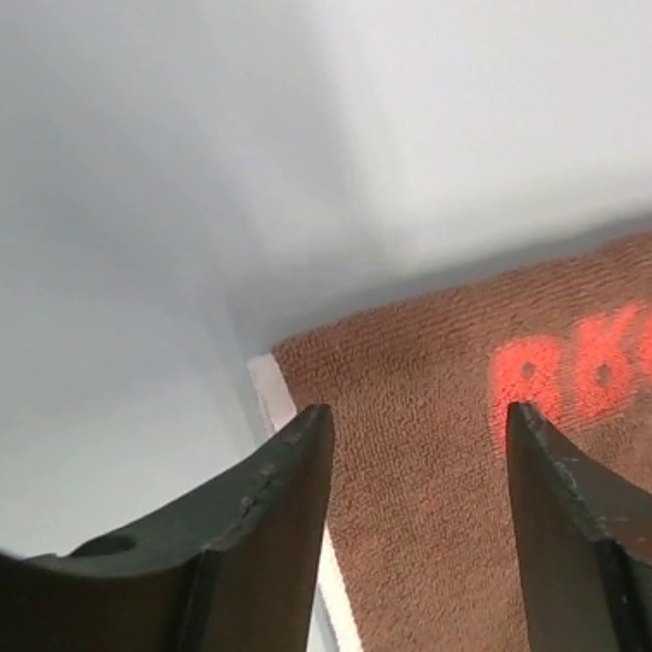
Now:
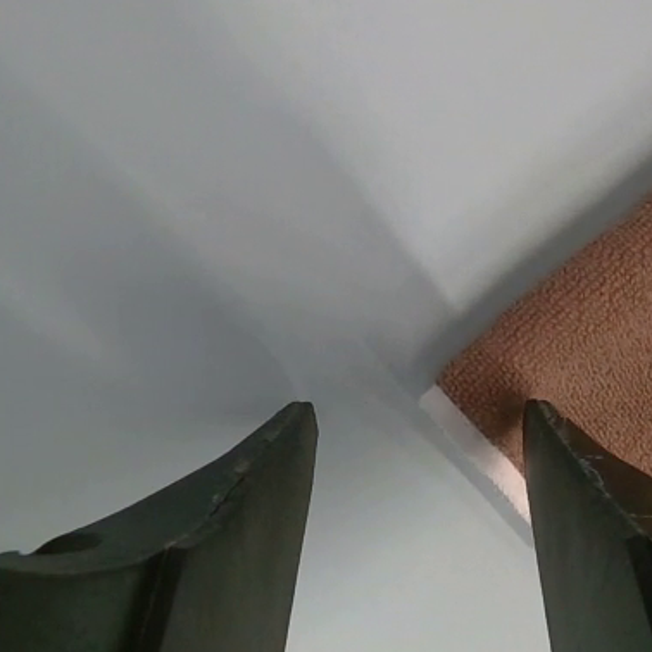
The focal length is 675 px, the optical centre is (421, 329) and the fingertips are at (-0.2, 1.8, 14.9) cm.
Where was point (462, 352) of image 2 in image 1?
[304, 331]
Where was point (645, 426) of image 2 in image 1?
[436, 473]
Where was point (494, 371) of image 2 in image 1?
[326, 355]
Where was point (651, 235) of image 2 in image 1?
[496, 298]
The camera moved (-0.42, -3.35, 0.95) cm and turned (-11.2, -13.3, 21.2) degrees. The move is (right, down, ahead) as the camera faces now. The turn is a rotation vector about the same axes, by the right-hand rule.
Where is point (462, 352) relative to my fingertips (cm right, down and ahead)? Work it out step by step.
In image 1: (304, 331)
Lens distortion: small
Corrected for the turn = (304, 331) rotated by (11.2, 13.3, -21.2) degrees = (443, 214)
Shift in y = 214 - 352 = -138 px
Pixels from centre = 214 - 329 = -115 px
Depth = (focal length · move down - pixels from centre · move ahead) / shift = (675 · (-3.35) - (-115) · 0.95) / (-138) = (-2261.25 - (-109.25)) / (-138) = -2152 / (-138) = 15.6 cm
Right of the camera = (x - centre x) · depth / focal length = (462 - 421) · 15.6 / 675 = 0.9 cm
Down from the camera = (y - centre y) · depth / focal length = (352 - 329) · 15.6 / 675 = 0.5 cm
Offset = (right, down, depth) - fingertips = (0.9, 0.5, 15.6) - (-0.2, 1.8, 14.9) = (1.1, -1.3, 0.7) cm
Between the fingers? maybe
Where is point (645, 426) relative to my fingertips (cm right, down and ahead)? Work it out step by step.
In image 1: (436, 473)
Lens distortion: small
Corrected for the turn = (436, 473) rotated by (11.2, 13.3, -21.2) degrees = (620, 300)
Shift in y = 300 - 426 = -126 px
Pixels from centre = 300 - 329 = -29 px
Depth = (focal length · move down - pixels from centre · move ahead) / shift = (675 · (-3.35) - (-29) · 0.95) / (-126) = (-2261.25 - (-27.55)) / (-126) = -2233.7 / (-126) = 17.7 cm
Right of the camera = (x - centre x) · depth / focal length = (645 - 421) · 17.7 / 675 = 5.9 cm
Down from the camera = (y - centre y) · depth / focal length = (426 - 329) · 17.7 / 675 = 2.5 cm
Offset = (right, down, depth) - fingertips = (5.9, 2.5, 17.7) - (-0.2, 1.8, 14.9) = (6.1, 0.7, 2.8) cm
Between the fingers? no
